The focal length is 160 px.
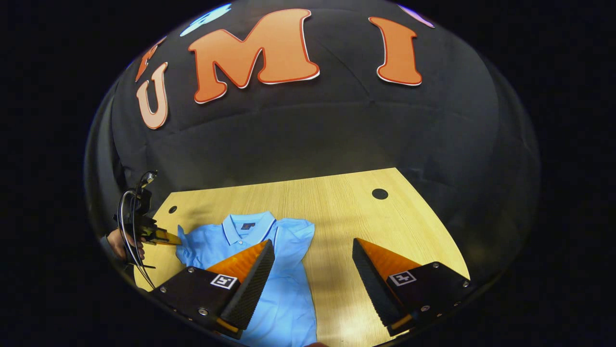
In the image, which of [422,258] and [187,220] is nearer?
[422,258]

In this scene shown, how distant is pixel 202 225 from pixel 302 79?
547mm

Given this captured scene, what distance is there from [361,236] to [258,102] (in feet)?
1.50

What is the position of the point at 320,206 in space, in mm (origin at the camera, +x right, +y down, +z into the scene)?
(32, 93, 435)

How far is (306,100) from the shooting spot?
348mm

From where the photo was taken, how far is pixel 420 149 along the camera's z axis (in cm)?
46.9

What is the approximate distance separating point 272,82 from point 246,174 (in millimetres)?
360

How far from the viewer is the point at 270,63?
26.2 cm

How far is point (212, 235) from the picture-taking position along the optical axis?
34.1cm

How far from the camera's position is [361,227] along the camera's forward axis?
349 millimetres

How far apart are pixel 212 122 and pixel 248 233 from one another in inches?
14.65

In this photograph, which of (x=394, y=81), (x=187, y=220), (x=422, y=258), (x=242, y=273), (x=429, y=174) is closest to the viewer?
(x=242, y=273)

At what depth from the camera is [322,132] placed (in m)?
0.42

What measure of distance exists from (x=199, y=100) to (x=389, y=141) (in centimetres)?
60.7

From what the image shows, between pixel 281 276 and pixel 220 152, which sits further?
pixel 220 152

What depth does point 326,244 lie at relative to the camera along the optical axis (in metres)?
0.32

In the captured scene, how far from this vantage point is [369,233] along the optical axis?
0.33 meters

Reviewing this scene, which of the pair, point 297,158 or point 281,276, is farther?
point 297,158

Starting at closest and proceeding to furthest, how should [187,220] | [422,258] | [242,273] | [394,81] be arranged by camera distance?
[242,273]
[422,258]
[394,81]
[187,220]

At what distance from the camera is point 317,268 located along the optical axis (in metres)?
0.27

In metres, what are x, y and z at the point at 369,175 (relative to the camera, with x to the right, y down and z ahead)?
(0.220, -0.010, 0.534)

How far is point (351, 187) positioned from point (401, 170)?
0.25 m

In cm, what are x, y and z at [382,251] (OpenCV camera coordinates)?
(6.2, 7.0, 10.5)
